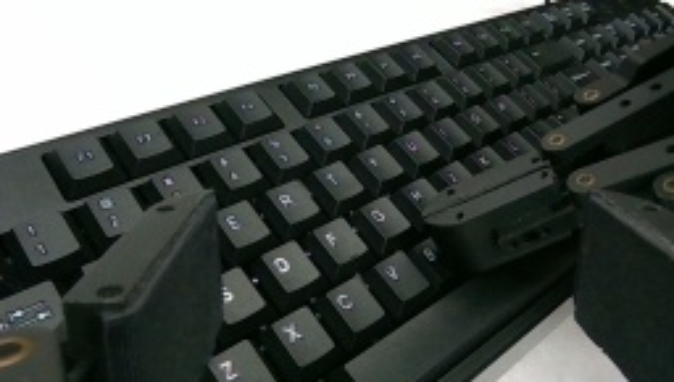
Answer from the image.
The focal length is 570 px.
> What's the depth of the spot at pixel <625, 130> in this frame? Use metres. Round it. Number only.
0.17
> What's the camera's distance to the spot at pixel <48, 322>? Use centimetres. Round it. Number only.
14
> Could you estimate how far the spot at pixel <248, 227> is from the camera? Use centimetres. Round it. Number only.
17
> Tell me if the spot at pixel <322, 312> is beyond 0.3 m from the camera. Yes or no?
No.
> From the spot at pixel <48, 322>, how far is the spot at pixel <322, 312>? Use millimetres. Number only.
69
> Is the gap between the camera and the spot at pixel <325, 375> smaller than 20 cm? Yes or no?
Yes.
